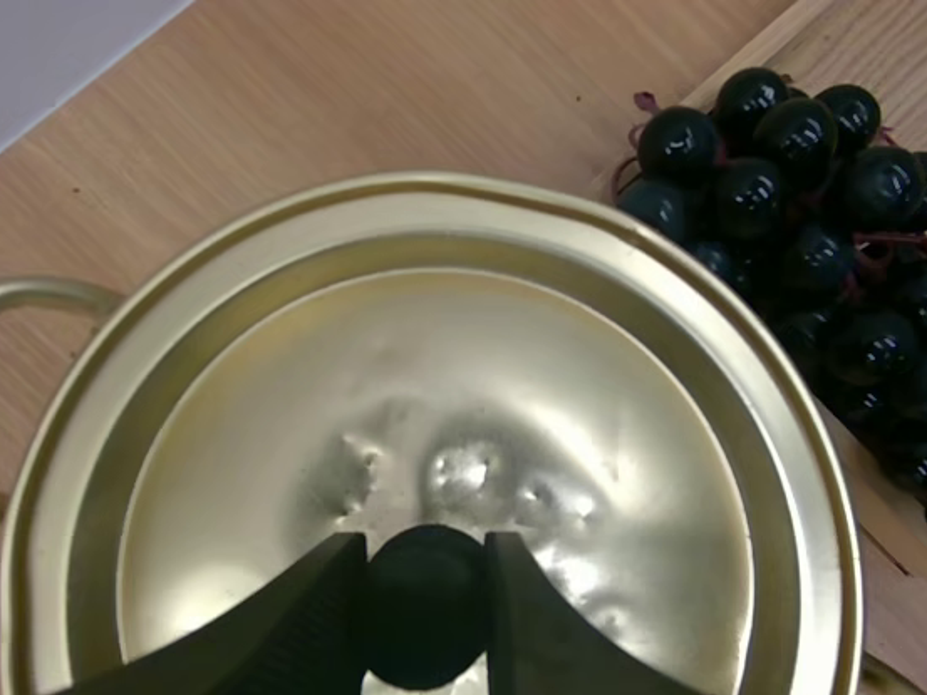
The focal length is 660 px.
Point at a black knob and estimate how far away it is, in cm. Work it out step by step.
Pixel: (426, 580)
Opposite edges: (424, 526), (424, 690)
Size in pixels = 690 - 526 = 164 px
Physical size ~ 2.9 cm
Distance from the camera = focal length * physical size / size in pixels = 660 * 2.9 / 164 = 11.7 cm
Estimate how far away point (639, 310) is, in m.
0.139
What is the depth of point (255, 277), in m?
0.135
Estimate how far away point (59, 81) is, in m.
0.217
